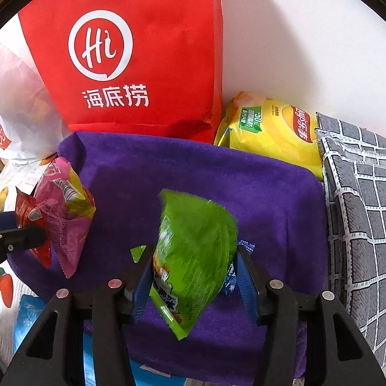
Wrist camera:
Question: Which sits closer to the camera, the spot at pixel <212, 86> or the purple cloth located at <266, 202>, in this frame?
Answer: the spot at pixel <212, 86>

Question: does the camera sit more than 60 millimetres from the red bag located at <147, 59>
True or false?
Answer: true

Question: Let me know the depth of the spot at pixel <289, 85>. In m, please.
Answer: 0.208 metres

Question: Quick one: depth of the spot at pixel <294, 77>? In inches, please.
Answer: 7.7 inches

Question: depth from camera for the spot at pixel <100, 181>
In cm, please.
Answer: 21.3 centimetres

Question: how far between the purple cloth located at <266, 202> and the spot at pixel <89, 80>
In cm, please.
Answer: 23.5 centimetres

